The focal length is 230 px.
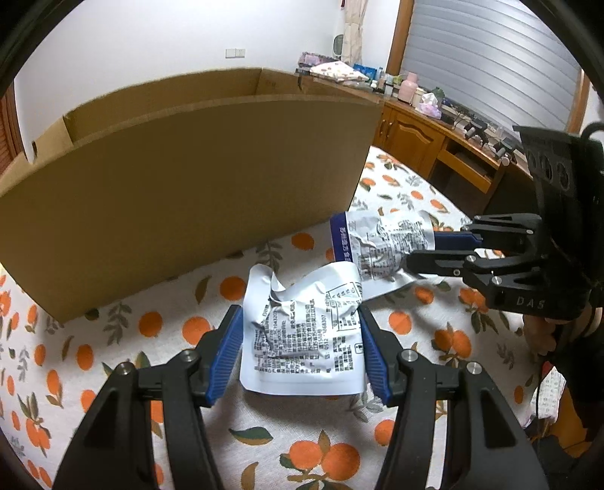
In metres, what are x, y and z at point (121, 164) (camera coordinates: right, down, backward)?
(-0.085, -0.041, -0.081)

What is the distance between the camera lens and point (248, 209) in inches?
6.22

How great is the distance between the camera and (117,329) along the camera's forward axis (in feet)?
0.404

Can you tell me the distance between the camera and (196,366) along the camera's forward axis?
0.069 meters

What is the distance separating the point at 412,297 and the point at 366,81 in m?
1.865

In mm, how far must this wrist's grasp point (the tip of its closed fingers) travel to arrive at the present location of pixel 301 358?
38

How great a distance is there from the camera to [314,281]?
0.388 feet

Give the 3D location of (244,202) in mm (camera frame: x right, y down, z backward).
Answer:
(-38, -32, -151)

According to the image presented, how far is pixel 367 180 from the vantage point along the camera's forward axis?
30.3 cm

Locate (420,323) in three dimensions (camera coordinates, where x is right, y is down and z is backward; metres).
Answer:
(0.098, 0.060, -0.165)

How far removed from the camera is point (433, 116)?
1.067 m

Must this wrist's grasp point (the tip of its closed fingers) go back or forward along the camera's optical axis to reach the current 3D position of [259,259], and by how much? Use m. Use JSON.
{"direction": "forward", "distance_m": 0.056}

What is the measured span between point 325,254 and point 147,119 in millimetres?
167

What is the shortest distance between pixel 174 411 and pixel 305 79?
0.288 meters

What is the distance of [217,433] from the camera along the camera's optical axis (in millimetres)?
96

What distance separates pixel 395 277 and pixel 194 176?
0.493ft

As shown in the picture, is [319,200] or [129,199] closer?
[129,199]

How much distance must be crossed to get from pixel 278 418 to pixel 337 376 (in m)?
0.056

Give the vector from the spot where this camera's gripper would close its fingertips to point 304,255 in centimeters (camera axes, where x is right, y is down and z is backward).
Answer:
(0.3, -3.1, -6.6)

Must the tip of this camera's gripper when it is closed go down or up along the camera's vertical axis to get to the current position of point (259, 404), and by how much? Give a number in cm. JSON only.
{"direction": "down", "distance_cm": 5.6}

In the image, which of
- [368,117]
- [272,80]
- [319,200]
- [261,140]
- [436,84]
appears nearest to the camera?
[261,140]

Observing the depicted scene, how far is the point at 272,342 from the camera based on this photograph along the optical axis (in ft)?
0.333

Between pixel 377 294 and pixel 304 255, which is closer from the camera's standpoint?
pixel 377 294

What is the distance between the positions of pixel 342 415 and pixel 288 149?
0.170 metres

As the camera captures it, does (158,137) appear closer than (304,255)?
Yes

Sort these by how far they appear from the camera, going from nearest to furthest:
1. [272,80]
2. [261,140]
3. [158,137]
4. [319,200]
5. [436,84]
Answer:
[158,137]
[261,140]
[319,200]
[272,80]
[436,84]

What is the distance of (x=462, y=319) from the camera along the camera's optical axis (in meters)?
0.170
